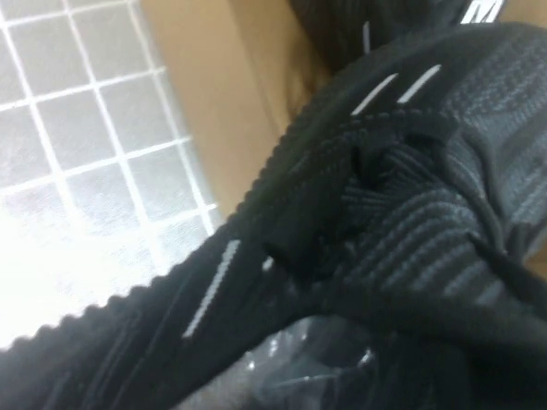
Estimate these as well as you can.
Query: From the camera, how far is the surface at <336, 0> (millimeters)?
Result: Around 370 mm.
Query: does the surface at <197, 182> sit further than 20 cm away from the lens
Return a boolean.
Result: true
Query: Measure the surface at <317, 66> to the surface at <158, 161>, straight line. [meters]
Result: I get 0.140 m.
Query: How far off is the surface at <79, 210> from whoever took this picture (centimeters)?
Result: Roughly 33.9 cm from the viewpoint.
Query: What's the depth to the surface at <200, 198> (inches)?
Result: Depth: 14.6 in.
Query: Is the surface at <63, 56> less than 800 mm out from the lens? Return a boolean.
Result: true
